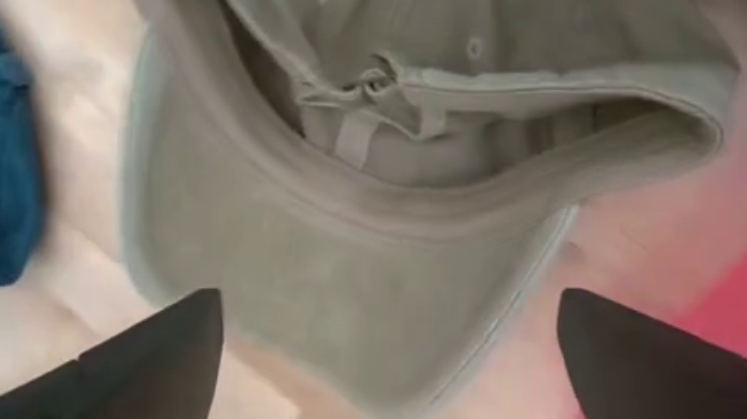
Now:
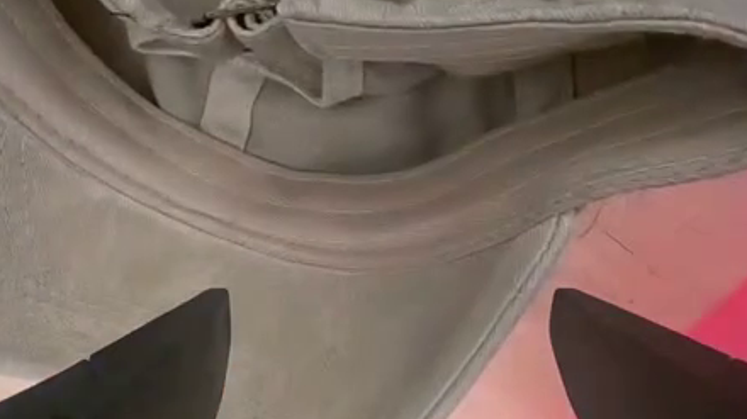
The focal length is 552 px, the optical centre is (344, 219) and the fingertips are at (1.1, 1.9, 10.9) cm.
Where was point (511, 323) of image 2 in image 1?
[536, 280]
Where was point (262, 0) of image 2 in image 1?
[385, 74]
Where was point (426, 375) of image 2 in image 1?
[479, 324]
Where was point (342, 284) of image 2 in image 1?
[427, 262]
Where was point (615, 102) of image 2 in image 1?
[613, 136]
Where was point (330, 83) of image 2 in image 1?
[425, 125]
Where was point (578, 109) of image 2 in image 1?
[590, 140]
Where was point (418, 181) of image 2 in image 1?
[482, 188]
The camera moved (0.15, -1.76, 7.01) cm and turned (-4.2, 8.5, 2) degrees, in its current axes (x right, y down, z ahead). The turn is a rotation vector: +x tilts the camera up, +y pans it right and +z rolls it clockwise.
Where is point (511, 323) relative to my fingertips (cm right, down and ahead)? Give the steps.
Same point in image 1: (536, 280)
Lens distortion: small
Without the rotation = (536, 280) rotated by (4.2, -8.5, -2) degrees = (449, 233)
Parallax in y = 233 − 323 = -90 px
Pixels from centre = 233 − 219 = 14 px
Depth = (focal length × move down − pixels from centre × move ahead) / parallax = (552 × (-1.76) − 14 × 7.01) / (-90) = (-971.52 − 98.14) / (-90) = -1069.66 / (-90) = 11.9 cm
Right of the camera = (x − centre x) × depth / focal length = (511 − 344) × 11.9 / 552 = 3.6 cm
Down from the camera = (y − centre y) × depth / focal length = (323 − 219) × 11.9 / 552 = 2.2 cm
From the fingertips = (right, down, depth) − fingertips = (3.6, 2.2, 11.9) − (1.1, 1.9, 10.9) = (2.5, 0.3, 1.0) cm
Would closing now pinch that exact spot? maybe
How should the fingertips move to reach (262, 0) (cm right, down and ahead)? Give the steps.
Same point in image 1: (385, 74)
Lens distortion: small
Without the rotation = (385, 74) rotated by (4.2, -8.5, -2) degrees = (297, 30)
Parallax in x = 297 − 262 = 35 px
Pixels from centre = 297 − 344 = -47 px
Depth = (focal length × move right − pixels from centre × move ahead) / parallax = (552 × 0.15 − (-47) × 7.01) / 35 = (82.8 − (-329.47)) / 35 = 412.27 / 35 = 11.8 cm
Right of the camera = (x − centre x) × depth / focal length = (262 − 344) × 11.8 / 552 = -1.8 cm
Down from the camera = (y − centre y) × depth / focal length = (0 − 219) × 11.8 / 552 = -4.7 cm
From the fingertips = (right, down, depth) − fingertips = (-1.8, -4.7, 11.8) − (1.1, 1.9, 10.9) = (-2.9, -6.6, 0.9) cm
Would closing now pinch that exact spot? no
